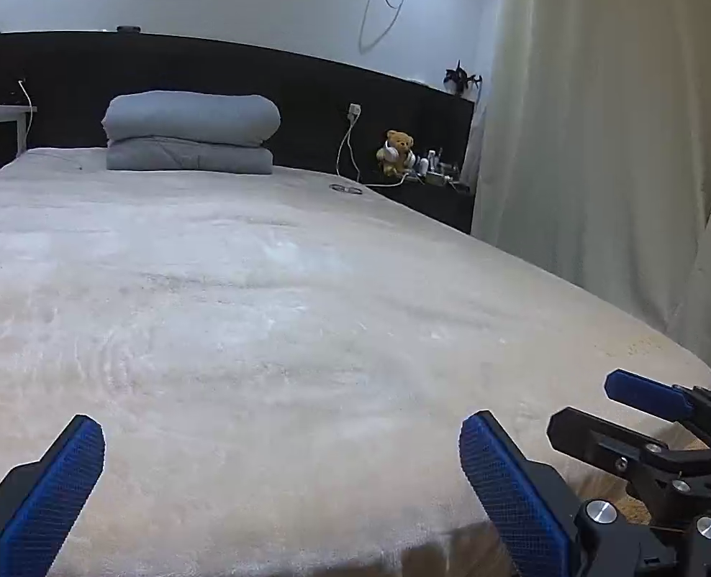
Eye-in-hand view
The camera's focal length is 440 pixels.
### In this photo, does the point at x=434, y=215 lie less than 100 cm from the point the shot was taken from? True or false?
false

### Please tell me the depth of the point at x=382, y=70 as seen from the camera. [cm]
227.2 cm

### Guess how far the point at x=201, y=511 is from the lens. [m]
0.240 m

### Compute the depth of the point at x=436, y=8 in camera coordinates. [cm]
225.2 cm

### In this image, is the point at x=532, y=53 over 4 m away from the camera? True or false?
false

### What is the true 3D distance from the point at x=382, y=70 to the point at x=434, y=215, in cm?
86.5 cm

